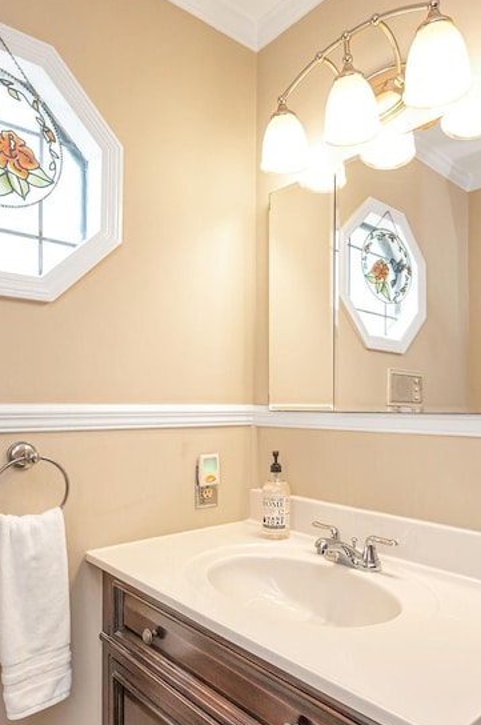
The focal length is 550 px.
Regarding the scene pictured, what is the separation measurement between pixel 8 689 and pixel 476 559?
105cm

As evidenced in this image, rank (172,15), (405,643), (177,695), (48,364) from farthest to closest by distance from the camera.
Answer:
(172,15) → (48,364) → (177,695) → (405,643)

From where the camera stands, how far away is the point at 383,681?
76 cm

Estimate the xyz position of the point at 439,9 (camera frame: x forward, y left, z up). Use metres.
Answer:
(1.24, -0.44, 0.77)

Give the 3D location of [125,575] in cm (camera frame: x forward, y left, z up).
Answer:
(123, 26, -48)

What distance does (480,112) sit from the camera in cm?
121

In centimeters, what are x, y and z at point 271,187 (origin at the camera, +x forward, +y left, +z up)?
(178, -10, 55)

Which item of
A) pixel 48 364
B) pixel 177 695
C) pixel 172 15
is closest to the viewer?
pixel 177 695

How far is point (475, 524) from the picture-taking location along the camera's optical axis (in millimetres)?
1179

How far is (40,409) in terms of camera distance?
1330 millimetres

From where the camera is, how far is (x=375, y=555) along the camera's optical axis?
4.08 feet

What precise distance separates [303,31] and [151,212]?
73cm

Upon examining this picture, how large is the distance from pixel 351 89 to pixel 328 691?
4.13 ft

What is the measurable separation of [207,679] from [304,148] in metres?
1.32

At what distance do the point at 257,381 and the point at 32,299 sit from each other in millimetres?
739

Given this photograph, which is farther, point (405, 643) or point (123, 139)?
point (123, 139)

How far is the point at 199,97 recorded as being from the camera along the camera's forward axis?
5.59ft

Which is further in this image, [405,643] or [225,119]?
[225,119]

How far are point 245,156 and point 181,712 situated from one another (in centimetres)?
156

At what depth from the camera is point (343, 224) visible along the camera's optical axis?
5.01ft

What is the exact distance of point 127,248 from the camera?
59.6 inches

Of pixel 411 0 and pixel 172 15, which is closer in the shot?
pixel 411 0

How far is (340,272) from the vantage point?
5.02 ft
